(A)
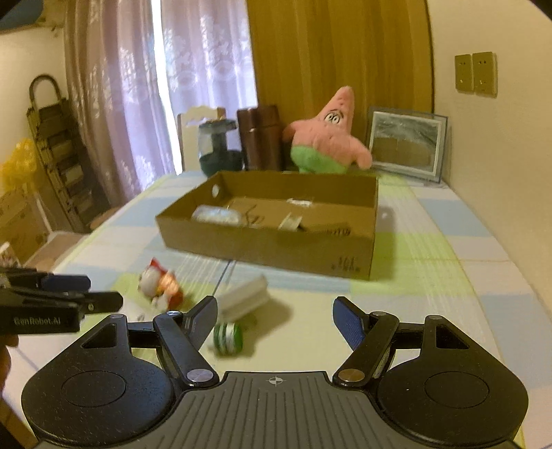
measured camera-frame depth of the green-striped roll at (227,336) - 23 centimetres
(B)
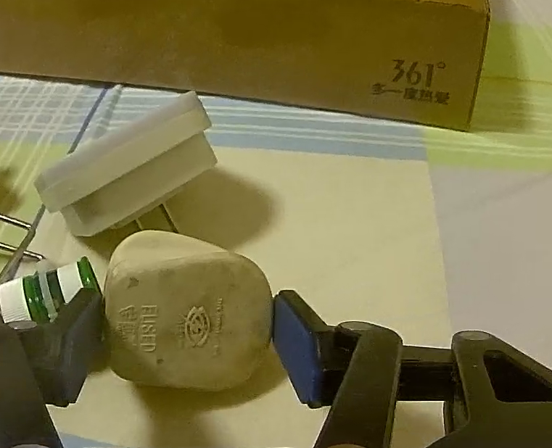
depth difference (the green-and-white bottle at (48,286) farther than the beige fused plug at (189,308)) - 3 centimetres
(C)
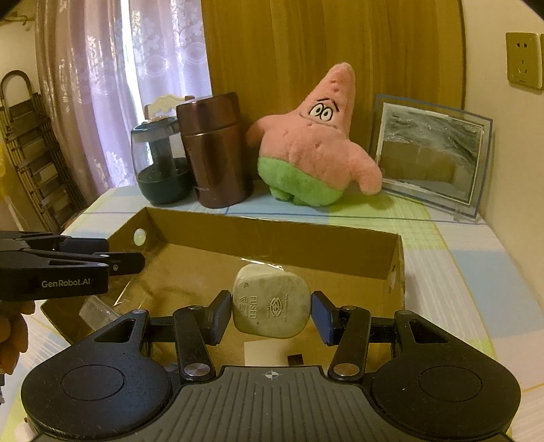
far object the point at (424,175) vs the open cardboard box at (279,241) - the point at (424,175)
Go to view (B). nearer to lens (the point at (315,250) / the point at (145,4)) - the point at (315,250)
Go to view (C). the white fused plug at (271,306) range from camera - 13 centimetres
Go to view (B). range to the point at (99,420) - 16 centimetres
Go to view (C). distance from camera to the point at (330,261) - 28 centimetres
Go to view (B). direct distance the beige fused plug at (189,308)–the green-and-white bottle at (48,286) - 6 centimetres
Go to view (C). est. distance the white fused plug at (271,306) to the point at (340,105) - 34 centimetres
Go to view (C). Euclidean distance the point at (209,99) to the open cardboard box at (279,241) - 25 centimetres
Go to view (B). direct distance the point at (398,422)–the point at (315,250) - 8 centimetres
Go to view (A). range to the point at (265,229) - 32 centimetres
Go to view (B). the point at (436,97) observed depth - 24 centimetres
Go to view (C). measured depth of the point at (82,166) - 151 centimetres
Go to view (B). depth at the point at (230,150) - 25 centimetres
